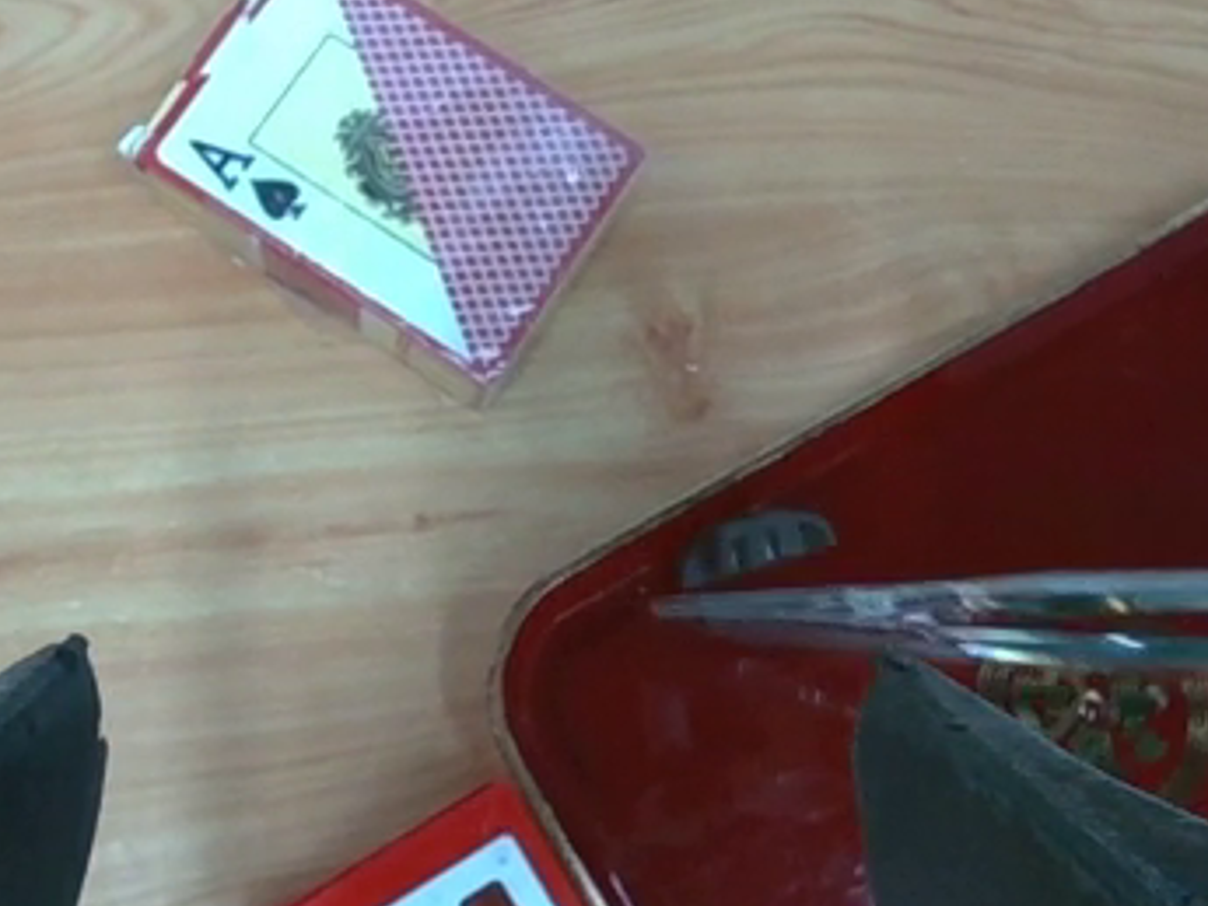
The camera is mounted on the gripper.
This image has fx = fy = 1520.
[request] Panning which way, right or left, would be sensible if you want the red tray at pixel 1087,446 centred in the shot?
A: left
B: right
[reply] B: right
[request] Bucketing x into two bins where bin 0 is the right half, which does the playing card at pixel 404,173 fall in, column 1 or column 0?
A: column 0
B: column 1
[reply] B: column 1
